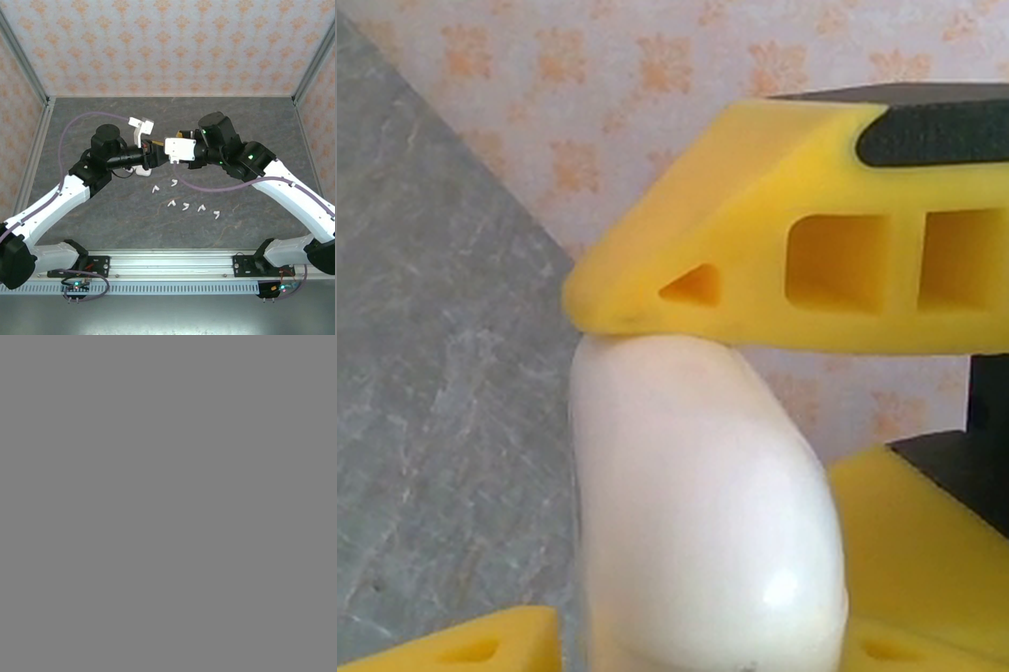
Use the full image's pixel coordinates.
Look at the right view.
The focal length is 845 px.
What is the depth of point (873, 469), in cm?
13.6
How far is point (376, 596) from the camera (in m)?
0.407
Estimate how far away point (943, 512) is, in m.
0.123
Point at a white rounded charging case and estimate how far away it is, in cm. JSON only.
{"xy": [699, 568], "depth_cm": 6.3}
